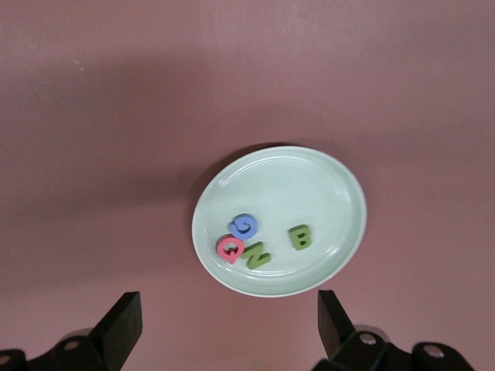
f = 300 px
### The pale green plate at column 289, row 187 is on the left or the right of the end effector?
Right.

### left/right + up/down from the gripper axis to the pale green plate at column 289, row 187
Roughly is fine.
Right: 59mm, up: 38mm.

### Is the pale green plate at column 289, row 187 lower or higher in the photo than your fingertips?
Higher.

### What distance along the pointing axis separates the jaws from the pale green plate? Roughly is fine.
~184mm.

